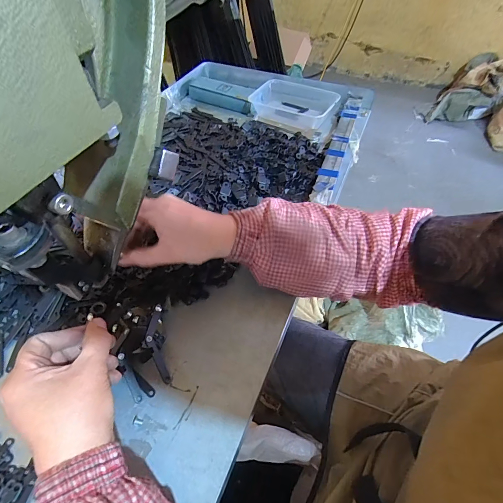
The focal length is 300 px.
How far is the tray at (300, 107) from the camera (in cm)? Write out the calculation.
Opposite edges: (249, 96), (329, 113)
Actual size ≈ 16.8 cm
Apparent size = √((329 − 249)² + (113 − 96)²) = 82 px
Distance from the camera = focal length × actual size ÷ apparent size = 300 × 16.8 ÷ 82 = 61.5 cm
